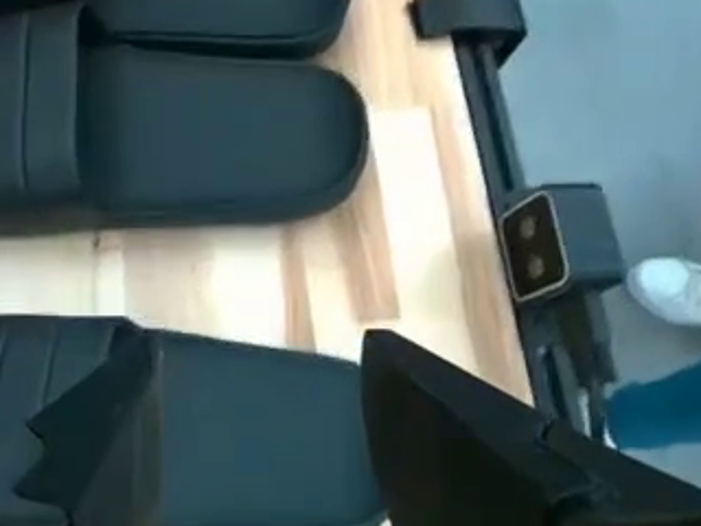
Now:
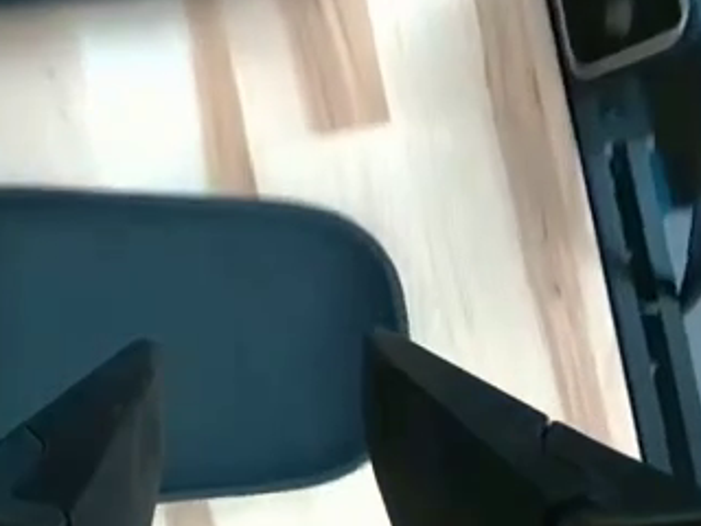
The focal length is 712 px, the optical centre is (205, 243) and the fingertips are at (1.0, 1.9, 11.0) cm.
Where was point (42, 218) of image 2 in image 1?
[191, 351]
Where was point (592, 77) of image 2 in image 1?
[523, 301]
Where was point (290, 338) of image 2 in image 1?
[332, 439]
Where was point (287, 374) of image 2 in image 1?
[329, 461]
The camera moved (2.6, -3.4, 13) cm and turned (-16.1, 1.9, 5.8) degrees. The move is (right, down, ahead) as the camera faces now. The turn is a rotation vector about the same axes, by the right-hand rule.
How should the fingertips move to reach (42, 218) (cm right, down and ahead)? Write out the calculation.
In image 1: (191, 351)
Lens distortion: small
Without the rotation = (191, 351) rotated by (16.1, -1.9, -5.8) degrees = (168, 152)
Disparity in x = 168 - 42 = 126 px
Pixels from centre = 168 - 205 = -37 px
Depth = (focal length * move right - pixels from centre * move ahead) / disparity = (712 * 2.6 - (-37) * 13) / 126 = (1851.2 - (-481)) / 126 = 2332.2 / 126 = 18.5 cm
Right of the camera = (x - centre x) * depth / focal length = (42 - 205) * 18.5 / 712 = -4.2 cm
Down from the camera = (y - centre y) * depth / focal length = (218 - 243) * 18.5 / 712 = -0.6 cm
Offset = (right, down, depth) - fingertips = (-4.2, -0.6, 18.5) - (1.0, 1.9, 11.0) = (-5.2, -2.5, 7.5) cm
Would closing now pinch that exact spot? no
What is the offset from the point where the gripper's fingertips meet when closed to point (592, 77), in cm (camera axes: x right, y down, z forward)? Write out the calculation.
In image 1: (523, 301)
Lens distortion: small
Without the rotation = (523, 301) rotated by (16.1, -1.9, -5.8) degrees = (496, 68)
Disparity in x = 496 - 592 = -96 px
Pixels from centre = 496 - 205 = 291 px
Depth = (focal length * move right - pixels from centre * move ahead) / disparity = (712 * 2.6 - 291 * 13) / (-96) = (1851.2 - 3783) / (-96) = -1931.8 / (-96) = 20.1 cm
Right of the camera = (x - centre x) * depth / focal length = (592 - 205) * 20.1 / 712 = 10.9 cm
Down from the camera = (y - centre y) * depth / focal length = (77 - 243) * 20.1 / 712 = -4.7 cm
Offset = (right, down, depth) - fingertips = (10.9, -4.7, 20.1) - (1.0, 1.9, 11.0) = (9.9, -6.6, 9.1) cm
Would closing now pinch that exact spot? no
